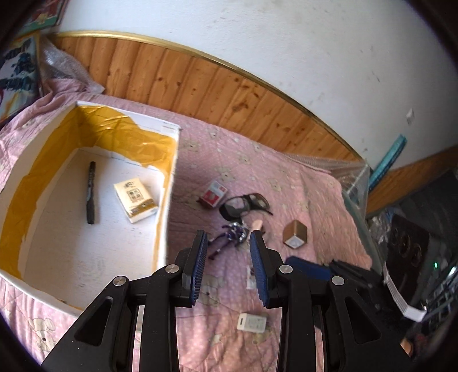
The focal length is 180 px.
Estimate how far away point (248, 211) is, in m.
0.399
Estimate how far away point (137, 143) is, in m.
0.303
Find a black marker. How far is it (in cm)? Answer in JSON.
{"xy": [91, 192], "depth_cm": 23.7}
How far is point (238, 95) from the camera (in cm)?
54.6
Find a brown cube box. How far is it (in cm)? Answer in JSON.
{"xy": [294, 234], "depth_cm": 37.2}
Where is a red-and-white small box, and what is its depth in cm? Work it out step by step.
Location: (213, 195)
Edge pixels: (206, 189), (221, 201)
Apparent size = √((221 − 206)² + (201 − 189)²) = 19 px
Real size ≈ 4.0 cm
Distance = focal length × real size ÷ apparent size = 180 × 4.0 ÷ 19 = 37.9 cm
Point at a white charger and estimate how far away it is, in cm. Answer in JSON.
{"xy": [252, 322], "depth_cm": 22.2}
